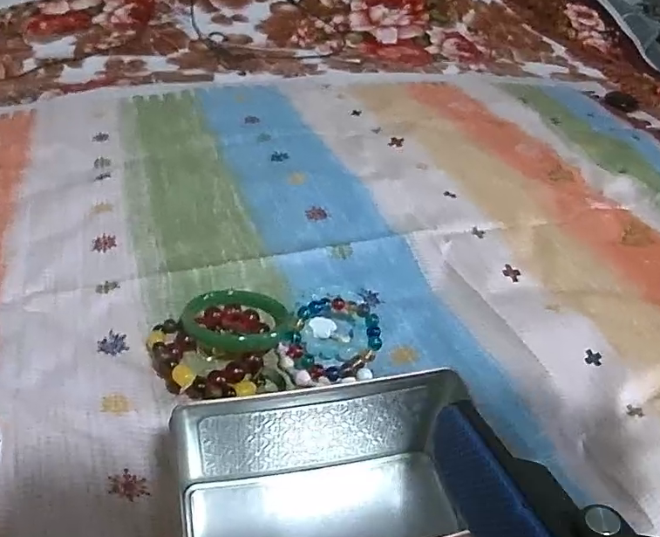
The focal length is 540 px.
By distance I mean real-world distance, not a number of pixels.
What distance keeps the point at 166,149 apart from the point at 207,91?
186 mm

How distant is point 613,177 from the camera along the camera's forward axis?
24.91 inches

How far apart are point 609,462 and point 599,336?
12.1 centimetres

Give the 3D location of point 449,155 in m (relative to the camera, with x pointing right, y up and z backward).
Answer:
(0.144, 0.130, -0.614)

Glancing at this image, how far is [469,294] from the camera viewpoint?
42.3cm

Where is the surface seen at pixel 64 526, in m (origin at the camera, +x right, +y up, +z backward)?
(-0.130, -0.135, -0.229)

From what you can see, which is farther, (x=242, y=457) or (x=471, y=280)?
(x=471, y=280)

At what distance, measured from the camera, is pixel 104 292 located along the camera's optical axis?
380mm

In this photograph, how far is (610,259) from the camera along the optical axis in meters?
0.485

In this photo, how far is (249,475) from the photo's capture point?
271 millimetres

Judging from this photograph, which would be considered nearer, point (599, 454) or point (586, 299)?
point (599, 454)

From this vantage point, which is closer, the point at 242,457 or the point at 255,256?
the point at 242,457

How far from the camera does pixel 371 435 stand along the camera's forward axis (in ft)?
0.910

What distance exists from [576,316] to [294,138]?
0.370 m

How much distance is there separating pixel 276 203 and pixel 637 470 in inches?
15.00

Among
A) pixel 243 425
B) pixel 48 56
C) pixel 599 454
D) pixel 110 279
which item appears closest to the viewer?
pixel 243 425

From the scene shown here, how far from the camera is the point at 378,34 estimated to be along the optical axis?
0.986m

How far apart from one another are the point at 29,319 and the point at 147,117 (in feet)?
1.227

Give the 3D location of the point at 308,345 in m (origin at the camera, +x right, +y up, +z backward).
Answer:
(-0.014, -0.052, -0.363)

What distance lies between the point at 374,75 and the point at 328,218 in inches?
17.82

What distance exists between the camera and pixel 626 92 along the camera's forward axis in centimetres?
97.8

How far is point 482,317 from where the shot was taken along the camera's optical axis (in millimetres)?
402

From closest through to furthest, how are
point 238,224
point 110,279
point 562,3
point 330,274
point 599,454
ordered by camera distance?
point 599,454
point 110,279
point 330,274
point 238,224
point 562,3
